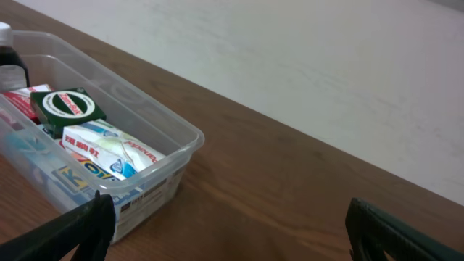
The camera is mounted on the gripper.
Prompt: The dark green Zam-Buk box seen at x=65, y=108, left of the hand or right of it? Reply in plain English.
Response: To reach the dark green Zam-Buk box, the hand has to go left.

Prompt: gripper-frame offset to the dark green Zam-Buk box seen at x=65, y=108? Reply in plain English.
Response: The hand-frame displacement from the fingertips to the dark green Zam-Buk box seen at x=65, y=108 is 208 millimetres to the left, 27 millimetres down and 205 millimetres forward.

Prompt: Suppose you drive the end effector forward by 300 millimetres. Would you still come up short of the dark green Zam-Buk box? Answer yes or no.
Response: no

